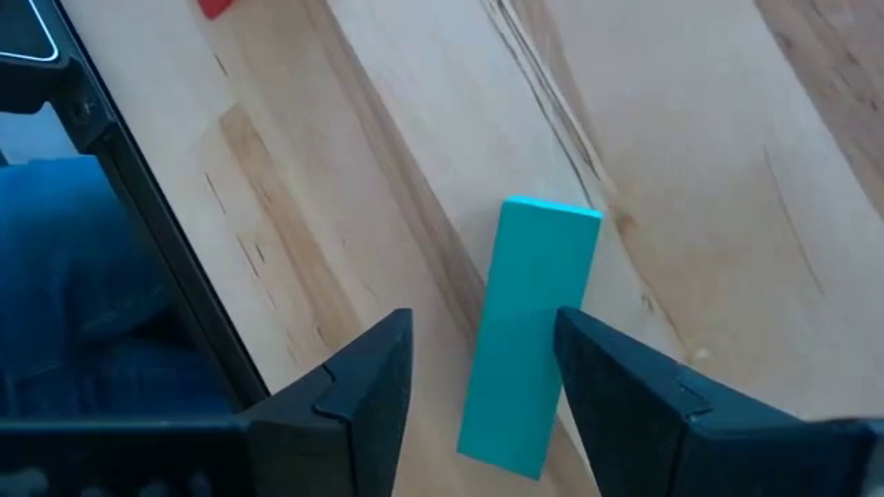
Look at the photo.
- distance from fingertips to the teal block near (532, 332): 1.0 centimetres
